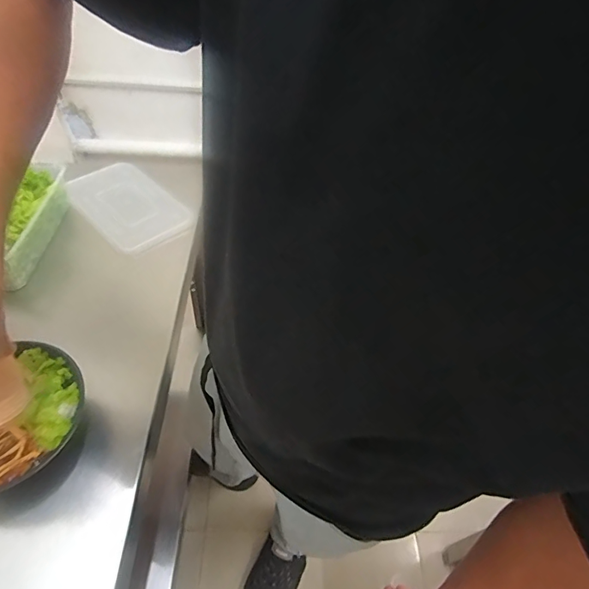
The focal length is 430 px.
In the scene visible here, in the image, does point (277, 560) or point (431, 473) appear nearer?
point (431, 473)

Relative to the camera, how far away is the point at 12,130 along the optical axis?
301 millimetres

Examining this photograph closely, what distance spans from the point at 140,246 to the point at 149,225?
48mm

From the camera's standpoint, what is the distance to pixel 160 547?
2.971ft

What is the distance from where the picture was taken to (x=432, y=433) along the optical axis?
38.8 cm

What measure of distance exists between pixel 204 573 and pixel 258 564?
0.542 feet

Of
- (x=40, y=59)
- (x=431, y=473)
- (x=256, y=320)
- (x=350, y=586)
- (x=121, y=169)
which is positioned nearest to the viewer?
(x=40, y=59)

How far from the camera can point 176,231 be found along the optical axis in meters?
0.78

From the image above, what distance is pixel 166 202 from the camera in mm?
805

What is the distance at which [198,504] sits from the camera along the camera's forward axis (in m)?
1.17

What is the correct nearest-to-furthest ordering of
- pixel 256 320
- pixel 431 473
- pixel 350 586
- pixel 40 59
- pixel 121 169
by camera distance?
pixel 40 59, pixel 431 473, pixel 256 320, pixel 121 169, pixel 350 586

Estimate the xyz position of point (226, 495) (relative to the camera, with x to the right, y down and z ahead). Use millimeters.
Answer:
(-192, 568, 1203)

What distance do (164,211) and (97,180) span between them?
15.9cm

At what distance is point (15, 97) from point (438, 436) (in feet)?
1.40

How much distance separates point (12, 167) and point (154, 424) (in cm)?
36.6

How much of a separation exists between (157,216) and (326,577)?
40.21 inches

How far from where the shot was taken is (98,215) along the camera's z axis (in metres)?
0.77

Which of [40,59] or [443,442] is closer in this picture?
[40,59]

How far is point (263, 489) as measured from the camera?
123.4 centimetres

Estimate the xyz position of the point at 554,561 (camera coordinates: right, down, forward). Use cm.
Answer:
(19.9, 20.5, 32.6)

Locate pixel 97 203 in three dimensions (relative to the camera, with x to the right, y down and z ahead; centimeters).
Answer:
(-36.3, -16.8, 78.7)

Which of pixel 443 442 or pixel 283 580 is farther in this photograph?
pixel 283 580

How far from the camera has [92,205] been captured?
0.78 metres
